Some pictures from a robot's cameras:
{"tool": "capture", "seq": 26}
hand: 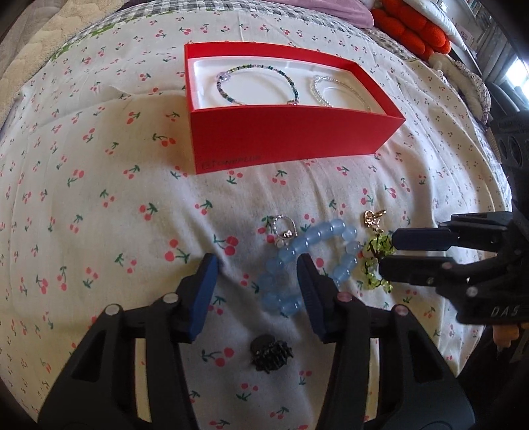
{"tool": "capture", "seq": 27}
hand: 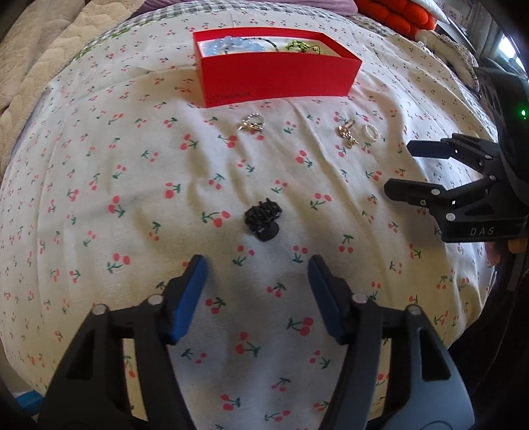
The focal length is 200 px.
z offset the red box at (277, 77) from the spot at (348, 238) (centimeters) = 3.8
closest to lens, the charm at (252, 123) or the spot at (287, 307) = spot at (287, 307)
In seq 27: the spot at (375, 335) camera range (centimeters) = 5.1
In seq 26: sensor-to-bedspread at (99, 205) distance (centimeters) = 10.7
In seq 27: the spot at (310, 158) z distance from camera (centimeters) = 16.3
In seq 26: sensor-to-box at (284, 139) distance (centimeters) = 12.7
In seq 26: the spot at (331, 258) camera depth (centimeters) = 12.9
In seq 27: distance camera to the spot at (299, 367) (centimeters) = 9.5
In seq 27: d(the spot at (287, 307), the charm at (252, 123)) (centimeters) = 15.1
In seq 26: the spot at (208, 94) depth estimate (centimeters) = 11.6
